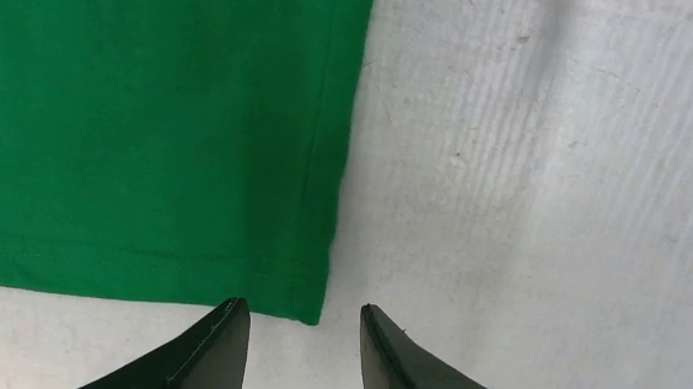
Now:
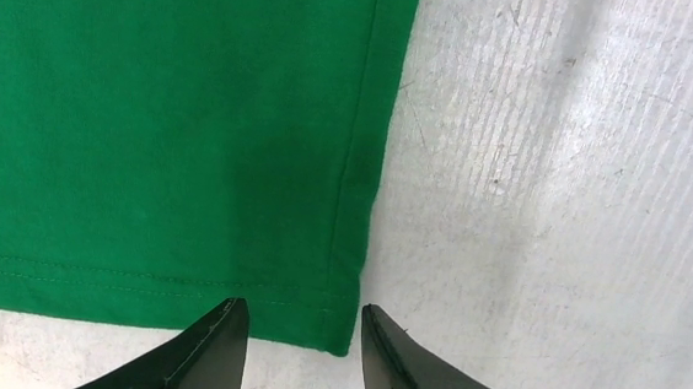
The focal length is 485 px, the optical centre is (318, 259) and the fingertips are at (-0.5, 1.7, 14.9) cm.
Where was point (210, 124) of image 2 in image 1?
[185, 101]
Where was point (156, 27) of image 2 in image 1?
[133, 9]
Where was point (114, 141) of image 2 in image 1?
[95, 119]
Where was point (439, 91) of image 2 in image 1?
[401, 68]
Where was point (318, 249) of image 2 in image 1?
[289, 222]
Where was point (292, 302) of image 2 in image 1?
[265, 273]
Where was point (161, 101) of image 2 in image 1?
[138, 79]
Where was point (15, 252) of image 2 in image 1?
[3, 228]
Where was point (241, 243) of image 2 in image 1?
[216, 218]
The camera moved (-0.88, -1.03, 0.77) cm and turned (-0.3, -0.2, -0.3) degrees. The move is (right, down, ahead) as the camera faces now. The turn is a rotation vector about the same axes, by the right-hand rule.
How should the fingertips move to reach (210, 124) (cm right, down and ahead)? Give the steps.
In image 1: (185, 101)
Lens distortion: small
Without the rotation = (185, 101) rotated by (0.3, 0.2, 0.3) degrees = (187, 98)
Shift in y = 98 - 124 = -26 px
Pixels from centre = 98 - 259 = -161 px
Depth = (focal length * move down - pixels from centre * move ahead) / shift = (485 * (-1.03) - (-161) * 0.77) / (-26) = (-499.55 - (-123.97)) / (-26) = -375.58 / (-26) = 14.4 cm
Right of the camera = (x - centre x) * depth / focal length = (210 - 318) * 14.4 / 485 = -3.2 cm
Down from the camera = (y - centre y) * depth / focal length = (124 - 259) * 14.4 / 485 = -4.0 cm
Offset = (right, down, depth) - fingertips = (-3.2, -4.0, 14.4) - (-0.5, 1.7, 14.9) = (-2.7, -5.7, -0.5) cm
Is that point where the fingertips would close? no
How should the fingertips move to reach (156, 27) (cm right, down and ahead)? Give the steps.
In image 1: (133, 9)
Lens distortion: small
Without the rotation = (133, 9) rotated by (0.3, 0.2, 0.3) degrees = (136, 5)
Shift in y = 5 - 27 = -22 px
Pixels from centre = 5 - 259 = -254 px
Depth = (focal length * move down - pixels from centre * move ahead) / shift = (485 * (-1.03) - (-254) * 0.77) / (-22) = (-499.55 - (-195.58)) / (-22) = -303.97 / (-22) = 13.8 cm
Right of the camera = (x - centre x) * depth / focal length = (156 - 318) * 13.8 / 485 = -4.6 cm
Down from the camera = (y - centre y) * depth / focal length = (27 - 259) * 13.8 / 485 = -6.6 cm
Offset = (right, down, depth) - fingertips = (-4.6, -6.6, 13.8) - (-0.5, 1.7, 14.9) = (-4.1, -8.3, -1.1) cm
Is that point where the fingertips would close? no
